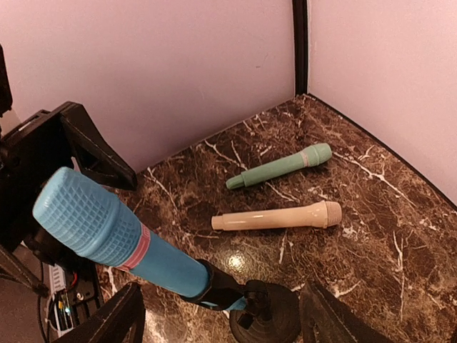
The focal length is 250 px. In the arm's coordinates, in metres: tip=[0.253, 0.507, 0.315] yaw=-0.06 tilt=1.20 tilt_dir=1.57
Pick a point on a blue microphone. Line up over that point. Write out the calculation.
Blue microphone: pixel (86, 217)
Going straight down, the gripper lands at: (251, 339)
Error right in the picture: about -0.070 m
Error up in the picture: about 0.035 m
Picture right, in the arm's axes = (cos(yaw), sin(yaw)) = (cos(-0.06), sin(-0.06)) = (0.998, -0.060)
Picture up, in the arm's axes = (-sin(yaw), cos(yaw)) = (0.060, 0.998)
Move = error right * picture right + error up * picture up = -0.070 * (0.998, -0.060) + 0.035 * (0.060, 0.998) = (-0.068, 0.039) m
Target = tip + move = (0.253, 0.507) + (-0.068, 0.039) = (0.185, 0.546) m
Length of the move = sqrt((-0.068)^2 + 0.039^2) = 0.078 m
Lined up before the move (within 0.02 m)? 0.078 >= 0.02, so no
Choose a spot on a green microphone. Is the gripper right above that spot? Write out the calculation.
Green microphone: pixel (316, 153)
Going straight down, the gripper lands at: (251, 339)
Error right in the picture: about 0.161 m
Error up in the picture: about 0.329 m
Picture right, in the arm's axes = (cos(yaw), sin(yaw)) = (cos(-0.06), sin(-0.06)) = (0.998, -0.060)
Picture up, in the arm's axes = (-sin(yaw), cos(yaw)) = (0.060, 0.998)
Move = error right * picture right + error up * picture up = 0.161 * (0.998, -0.060) + 0.329 * (0.060, 0.998) = (0.180, 0.319) m
Target = tip + move = (0.253, 0.507) + (0.180, 0.319) = (0.433, 0.826) m
Length of the move = sqrt(0.180^2 + 0.319^2) = 0.366 m
Lined up (within 0.02 m)? 0.366 >= 0.02, so no
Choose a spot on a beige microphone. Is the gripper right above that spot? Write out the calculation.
Beige microphone: pixel (324, 214)
Going straight down, the gripper lands at: (251, 339)
Error right in the picture: about 0.137 m
Error up in the picture: about 0.184 m
Picture right, in the arm's axes = (cos(yaw), sin(yaw)) = (cos(-0.06), sin(-0.06)) = (0.998, -0.060)
Picture up, in the arm's axes = (-sin(yaw), cos(yaw)) = (0.060, 0.998)
Move = error right * picture right + error up * picture up = 0.137 * (0.998, -0.060) + 0.184 * (0.060, 0.998) = (0.148, 0.175) m
Target = tip + move = (0.253, 0.507) + (0.148, 0.175) = (0.401, 0.682) m
Length of the move = sqrt(0.148^2 + 0.175^2) = 0.229 m
Lined up (within 0.02 m)? 0.229 >= 0.02, so no
